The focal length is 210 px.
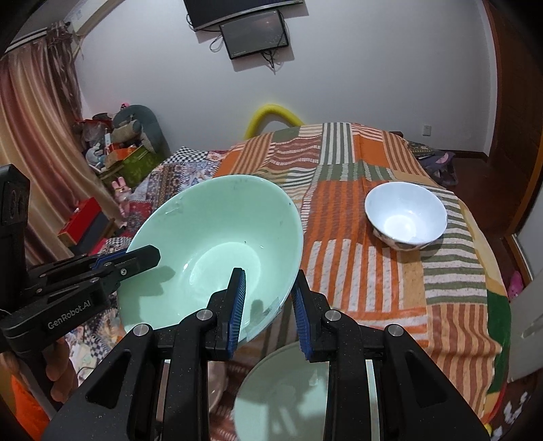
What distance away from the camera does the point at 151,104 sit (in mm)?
1339

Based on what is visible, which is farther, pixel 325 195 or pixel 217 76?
pixel 217 76

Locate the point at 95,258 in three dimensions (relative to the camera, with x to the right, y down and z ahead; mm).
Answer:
(-146, 28, 135)

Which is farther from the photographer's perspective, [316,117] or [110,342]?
[316,117]

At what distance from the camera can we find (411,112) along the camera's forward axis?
3.765 ft

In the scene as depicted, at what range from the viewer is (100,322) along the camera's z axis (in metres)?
0.473

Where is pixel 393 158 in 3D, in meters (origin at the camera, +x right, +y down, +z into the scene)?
(0.394, -0.207, 0.536)

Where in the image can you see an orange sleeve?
(28,410)

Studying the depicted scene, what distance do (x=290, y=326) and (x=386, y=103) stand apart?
63.47 inches

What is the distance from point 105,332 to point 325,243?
69.9 cm

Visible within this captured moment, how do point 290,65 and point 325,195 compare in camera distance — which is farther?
point 290,65

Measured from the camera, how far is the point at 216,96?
1.303 m

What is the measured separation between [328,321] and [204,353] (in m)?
0.047

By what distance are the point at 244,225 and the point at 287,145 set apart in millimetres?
606

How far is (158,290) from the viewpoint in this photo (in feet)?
0.497

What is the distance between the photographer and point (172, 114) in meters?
1.403

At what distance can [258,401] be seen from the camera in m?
0.190

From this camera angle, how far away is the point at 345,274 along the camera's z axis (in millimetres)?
284
